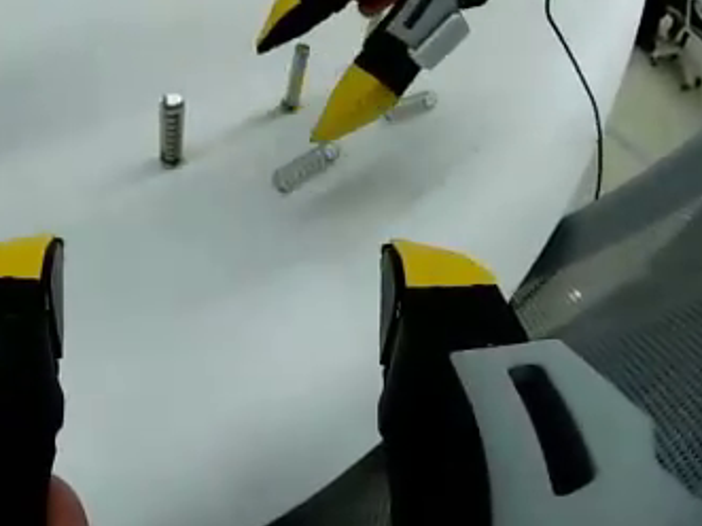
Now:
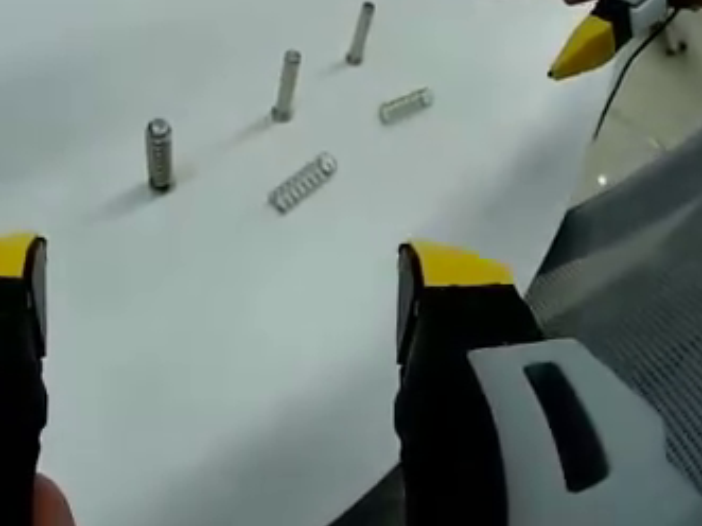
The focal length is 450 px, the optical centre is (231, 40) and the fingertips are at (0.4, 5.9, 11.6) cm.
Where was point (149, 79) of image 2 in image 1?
[165, 68]
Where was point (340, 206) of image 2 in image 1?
[341, 193]
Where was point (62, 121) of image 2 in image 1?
[80, 102]
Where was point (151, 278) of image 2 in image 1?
[155, 245]
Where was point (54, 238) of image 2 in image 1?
[69, 236]
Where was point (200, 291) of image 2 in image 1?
[201, 260]
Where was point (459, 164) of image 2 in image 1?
[456, 163]
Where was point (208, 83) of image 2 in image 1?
[222, 73]
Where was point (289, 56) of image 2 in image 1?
[299, 49]
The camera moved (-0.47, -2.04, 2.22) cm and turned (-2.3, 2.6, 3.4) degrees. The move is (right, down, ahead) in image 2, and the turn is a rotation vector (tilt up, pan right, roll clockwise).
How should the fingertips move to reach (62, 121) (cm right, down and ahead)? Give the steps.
In image 1: (80, 102)
Lens distortion: too large to triangulate
Estimated depth ~ 31.8 cm
Right of the camera ~ -12.7 cm
Down from the camera ~ 6.1 cm
Offset = (right, down, depth) - fingertips = (-12.7, 6.1, 31.8) - (0.4, 5.9, 11.6) = (-13.1, 0.2, 20.2) cm
Would the fingertips close on that exact spot? no
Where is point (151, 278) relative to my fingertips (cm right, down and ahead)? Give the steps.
In image 1: (155, 245)
Lens distortion: too large to triangulate
Estimated depth ~ 22.6 cm
Right of the camera ~ -4.5 cm
Down from the camera ~ 13.4 cm
Offset = (right, down, depth) - fingertips = (-4.5, 13.4, 22.6) - (0.4, 5.9, 11.6) = (-4.9, 7.5, 11.0) cm
Would the fingertips close on that exact spot? no
